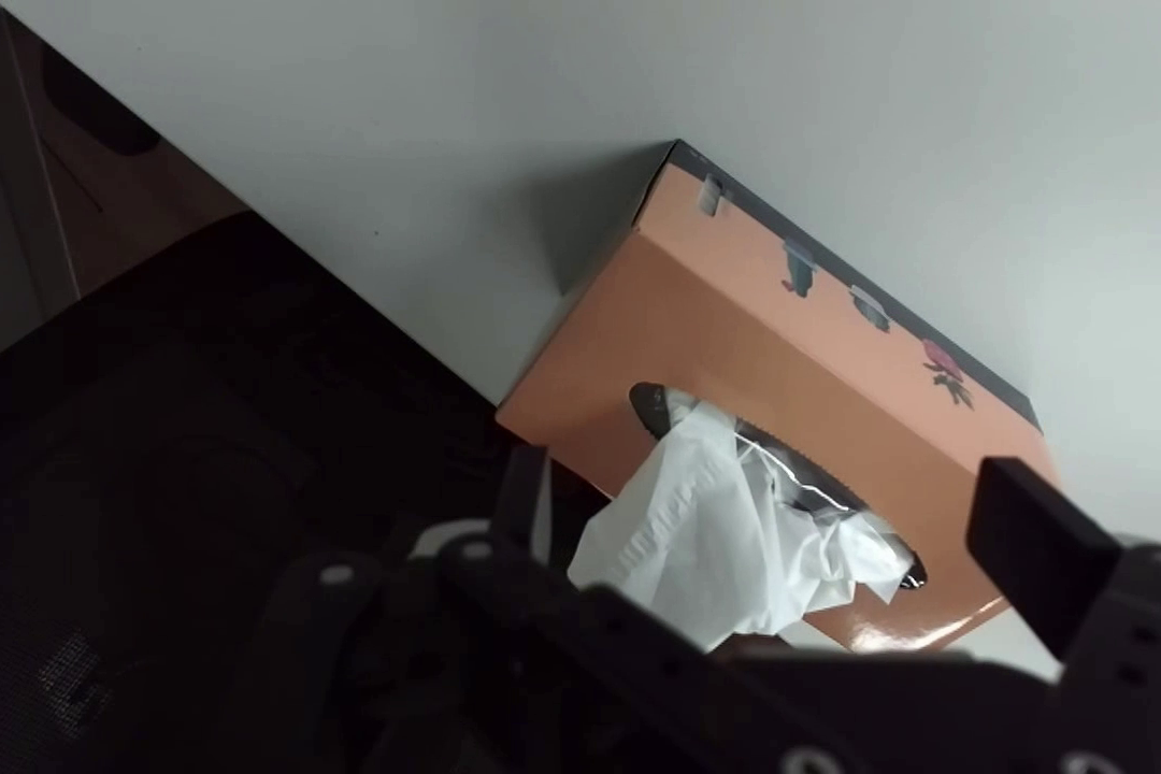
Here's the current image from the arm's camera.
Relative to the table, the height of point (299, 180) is 0.00 m.
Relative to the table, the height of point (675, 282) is 0.12 m.
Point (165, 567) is 0.08 m above the table.
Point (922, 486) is 0.12 m above the table.
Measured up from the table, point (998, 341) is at 0.00 m.
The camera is 0.39 m above the table.
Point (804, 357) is 0.12 m above the table.
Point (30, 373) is 0.04 m above the table.
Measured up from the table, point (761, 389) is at 0.12 m.
